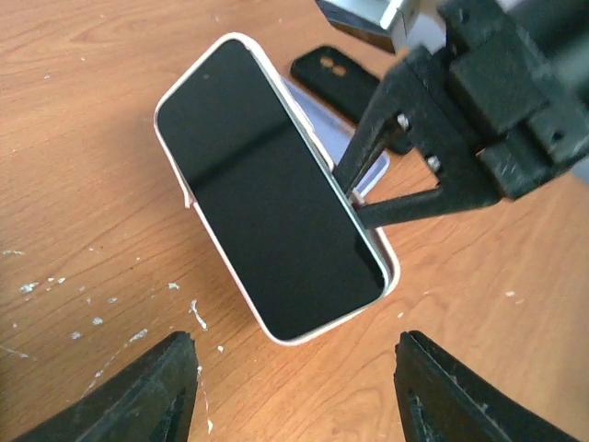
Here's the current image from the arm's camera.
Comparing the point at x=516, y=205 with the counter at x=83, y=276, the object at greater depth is the point at x=516, y=205.
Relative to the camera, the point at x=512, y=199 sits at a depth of 11.7cm.
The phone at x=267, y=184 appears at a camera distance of 17.4cm.
